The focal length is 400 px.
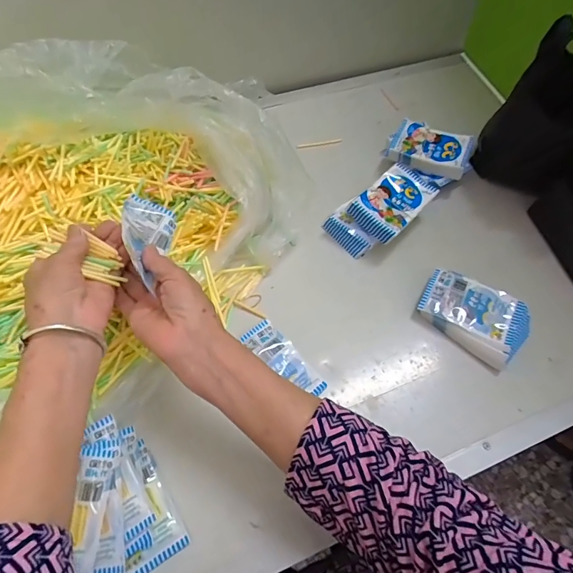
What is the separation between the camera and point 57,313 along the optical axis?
0.998 feet

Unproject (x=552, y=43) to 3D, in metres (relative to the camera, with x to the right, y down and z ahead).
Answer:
(0.312, -0.286, 0.467)

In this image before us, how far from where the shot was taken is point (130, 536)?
1.102 ft

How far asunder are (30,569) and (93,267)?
0.764ft

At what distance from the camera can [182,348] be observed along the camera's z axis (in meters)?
0.321

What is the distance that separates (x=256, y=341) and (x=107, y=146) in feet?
0.982

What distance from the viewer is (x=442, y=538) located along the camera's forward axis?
24.7 centimetres

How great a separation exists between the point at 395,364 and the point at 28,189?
458mm

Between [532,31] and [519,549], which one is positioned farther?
[532,31]

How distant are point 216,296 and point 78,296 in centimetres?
17.2

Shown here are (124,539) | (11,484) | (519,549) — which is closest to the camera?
(519,549)

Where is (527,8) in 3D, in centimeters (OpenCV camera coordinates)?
(43.6, -50.4, 72.2)

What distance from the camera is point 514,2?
74.9cm

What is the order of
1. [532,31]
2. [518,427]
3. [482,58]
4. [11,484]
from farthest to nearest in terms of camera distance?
[482,58] > [532,31] > [518,427] > [11,484]

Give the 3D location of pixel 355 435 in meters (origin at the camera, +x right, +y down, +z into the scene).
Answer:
(0.052, 0.111, 0.296)

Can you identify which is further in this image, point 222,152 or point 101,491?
point 222,152

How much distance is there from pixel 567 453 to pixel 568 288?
74.1 centimetres

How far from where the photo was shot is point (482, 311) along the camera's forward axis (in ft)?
1.523

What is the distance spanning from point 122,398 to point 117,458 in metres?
0.062

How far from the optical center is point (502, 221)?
575 mm

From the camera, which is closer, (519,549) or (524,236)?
(519,549)

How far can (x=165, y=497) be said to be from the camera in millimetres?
369

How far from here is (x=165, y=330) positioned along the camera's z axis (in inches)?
12.77
